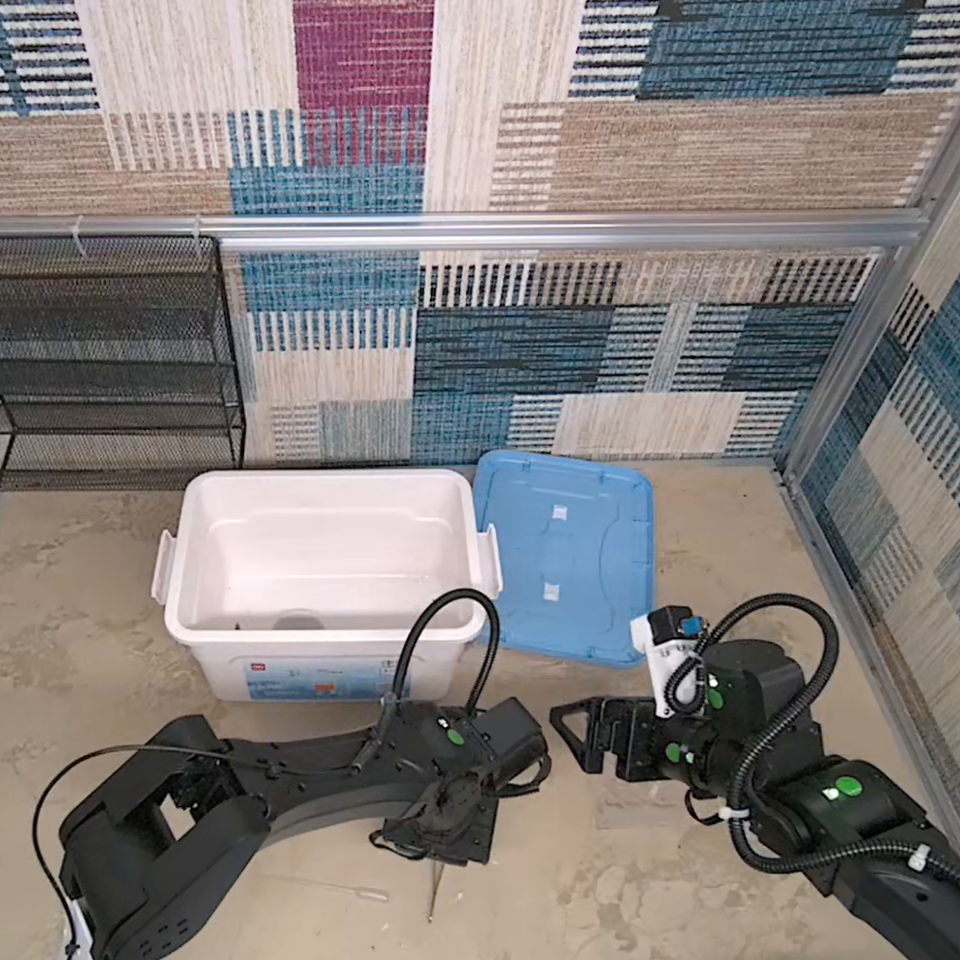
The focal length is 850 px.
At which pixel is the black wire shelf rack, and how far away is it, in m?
(54, 357), 1.122 m
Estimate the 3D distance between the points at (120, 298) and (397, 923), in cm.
78.8
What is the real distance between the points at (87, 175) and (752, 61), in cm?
70.0
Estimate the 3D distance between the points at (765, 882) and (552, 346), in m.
0.685
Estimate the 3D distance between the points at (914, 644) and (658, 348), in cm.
48.2
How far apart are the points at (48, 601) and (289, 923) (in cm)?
51.6
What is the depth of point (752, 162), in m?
0.944
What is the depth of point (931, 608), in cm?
100.2
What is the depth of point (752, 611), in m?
0.699
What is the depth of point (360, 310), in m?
1.085
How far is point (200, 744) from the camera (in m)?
0.514
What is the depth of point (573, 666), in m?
1.025
